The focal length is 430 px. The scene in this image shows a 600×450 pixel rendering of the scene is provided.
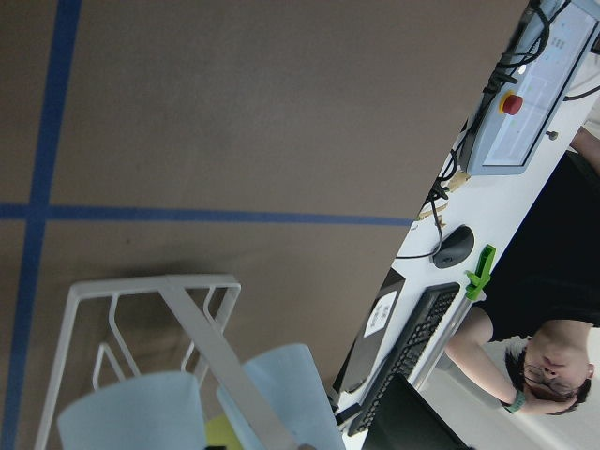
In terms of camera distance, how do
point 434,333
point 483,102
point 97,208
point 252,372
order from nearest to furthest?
point 97,208 < point 252,372 < point 483,102 < point 434,333

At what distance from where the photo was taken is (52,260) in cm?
26.7

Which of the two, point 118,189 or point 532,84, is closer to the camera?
point 118,189

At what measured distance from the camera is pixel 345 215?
0.433 metres

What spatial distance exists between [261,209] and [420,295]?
26.28 inches

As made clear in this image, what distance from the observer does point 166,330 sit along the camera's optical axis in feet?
1.177

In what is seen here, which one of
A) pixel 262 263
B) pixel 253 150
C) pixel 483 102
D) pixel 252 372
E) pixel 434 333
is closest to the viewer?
pixel 252 372

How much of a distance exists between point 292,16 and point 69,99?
0.475ft

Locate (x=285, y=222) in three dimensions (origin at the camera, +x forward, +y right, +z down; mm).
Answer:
(383, -14, -1)

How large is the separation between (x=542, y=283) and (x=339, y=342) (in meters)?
0.923

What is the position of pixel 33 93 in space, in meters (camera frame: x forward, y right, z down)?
(0.215, -0.133, -0.065)

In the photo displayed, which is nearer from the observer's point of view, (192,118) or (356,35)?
(192,118)

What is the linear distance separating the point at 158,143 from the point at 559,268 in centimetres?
126.7

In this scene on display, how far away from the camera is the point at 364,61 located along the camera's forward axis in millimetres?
339

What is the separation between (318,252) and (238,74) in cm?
20.9

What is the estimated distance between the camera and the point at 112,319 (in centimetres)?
30.1

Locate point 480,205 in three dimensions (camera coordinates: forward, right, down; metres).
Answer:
(0.876, 0.362, -0.036)

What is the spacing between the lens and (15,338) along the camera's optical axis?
0.278m

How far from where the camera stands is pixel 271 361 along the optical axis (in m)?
0.297

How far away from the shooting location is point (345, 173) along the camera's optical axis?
1.305 feet

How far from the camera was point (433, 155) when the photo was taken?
47.3 centimetres

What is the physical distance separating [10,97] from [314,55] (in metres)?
0.189
